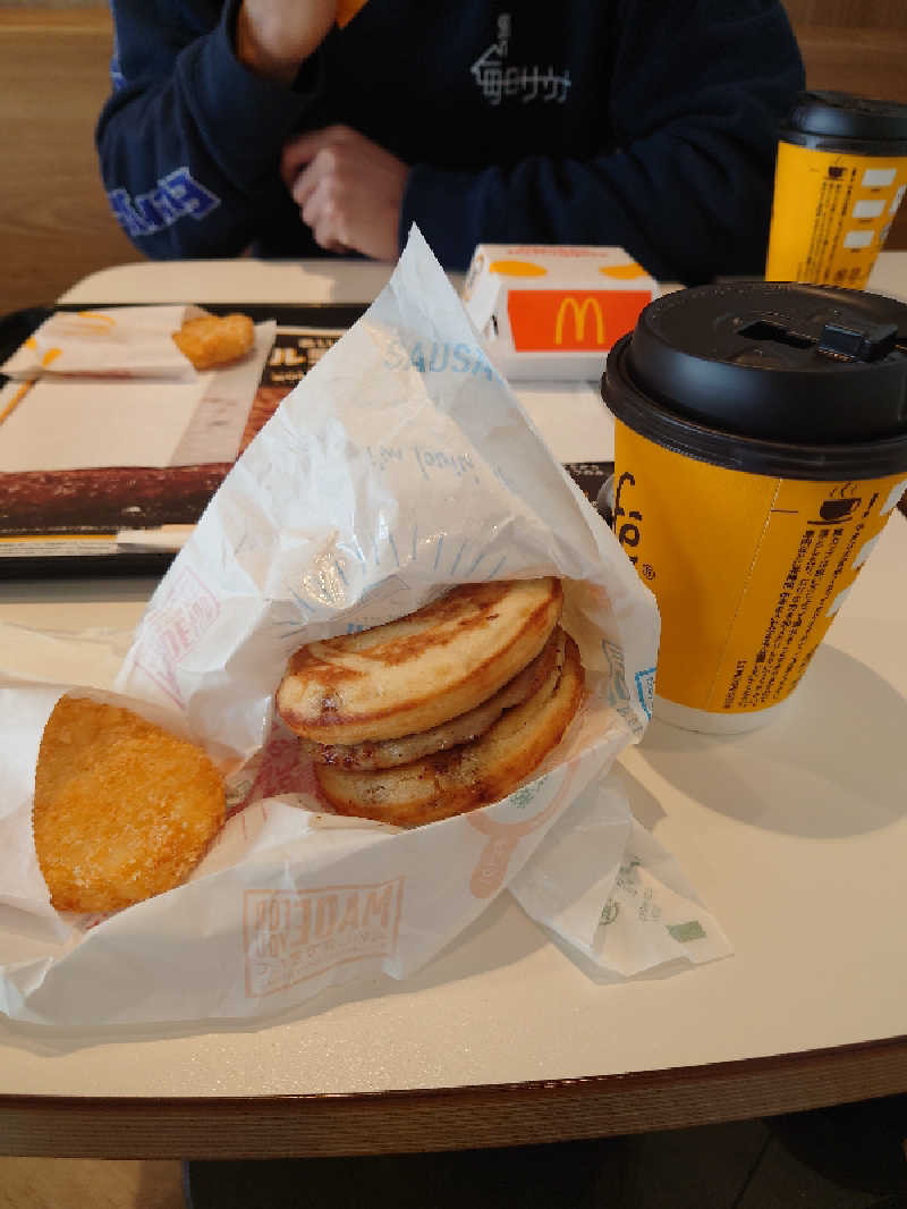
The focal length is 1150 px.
### Give me the longest visible dimension of the pancake sandwich seen at (437, 702).
9.1 centimeters

### Can you estimate how wide the golden brown hash brown seen at (119, 808) actually is?
6.5 centimeters

### Can you estimate how far the golden brown hash brown seen at (119, 808) is from the pancake sandwich seen at (437, 702)?
11.6 centimeters

